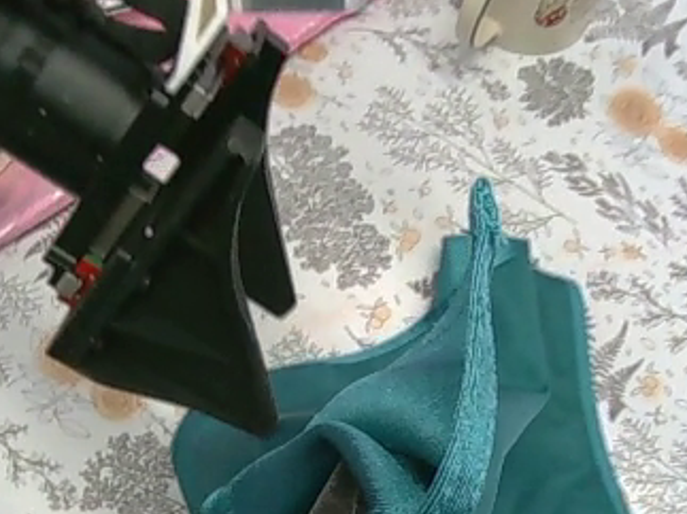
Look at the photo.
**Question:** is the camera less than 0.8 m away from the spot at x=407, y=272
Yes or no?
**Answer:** yes

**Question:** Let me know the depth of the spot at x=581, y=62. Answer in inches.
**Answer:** 25.1 in

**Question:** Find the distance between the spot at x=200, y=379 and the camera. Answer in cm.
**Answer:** 30.2 cm

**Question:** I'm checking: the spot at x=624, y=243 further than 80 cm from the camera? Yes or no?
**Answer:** no

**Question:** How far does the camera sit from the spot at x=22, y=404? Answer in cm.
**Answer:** 49.7 cm

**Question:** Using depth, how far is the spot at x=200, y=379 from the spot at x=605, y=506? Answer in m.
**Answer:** 0.281 m

